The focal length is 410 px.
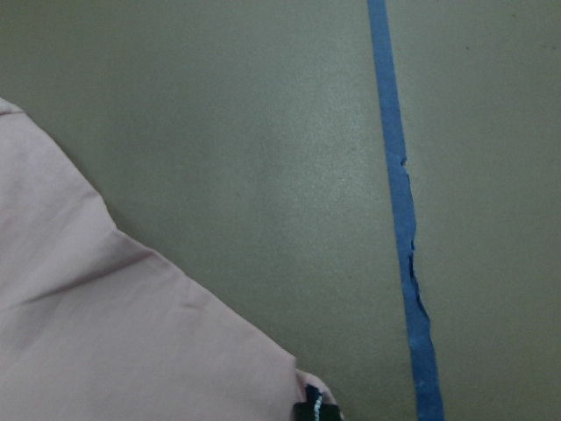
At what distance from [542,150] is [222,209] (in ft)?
0.514

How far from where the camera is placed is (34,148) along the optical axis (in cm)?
19.5

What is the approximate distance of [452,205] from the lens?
0.186m

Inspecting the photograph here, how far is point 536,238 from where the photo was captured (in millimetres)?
180

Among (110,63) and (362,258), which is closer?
(362,258)

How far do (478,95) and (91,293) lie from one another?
0.681ft

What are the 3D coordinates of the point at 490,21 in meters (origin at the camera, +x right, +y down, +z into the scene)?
(0.116, -0.104, 0.225)

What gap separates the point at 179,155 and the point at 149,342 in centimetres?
8.6

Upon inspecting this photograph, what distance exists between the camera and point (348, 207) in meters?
0.186

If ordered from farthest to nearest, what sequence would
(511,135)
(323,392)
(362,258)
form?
(511,135), (362,258), (323,392)

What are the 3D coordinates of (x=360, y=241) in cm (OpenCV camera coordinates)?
(3.5, 1.4, 18.0)

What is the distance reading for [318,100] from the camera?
0.207 meters

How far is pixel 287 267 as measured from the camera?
0.176 m

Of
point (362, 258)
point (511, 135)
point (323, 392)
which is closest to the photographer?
point (323, 392)

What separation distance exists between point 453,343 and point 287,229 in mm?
83

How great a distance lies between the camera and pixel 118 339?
0.166 metres

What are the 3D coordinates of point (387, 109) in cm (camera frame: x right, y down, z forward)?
(5.4, -5.0, 20.5)

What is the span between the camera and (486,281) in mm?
174

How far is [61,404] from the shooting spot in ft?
0.515

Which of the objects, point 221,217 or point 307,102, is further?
point 307,102

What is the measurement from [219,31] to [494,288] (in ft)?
0.619

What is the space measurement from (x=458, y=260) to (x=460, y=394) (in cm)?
5.4
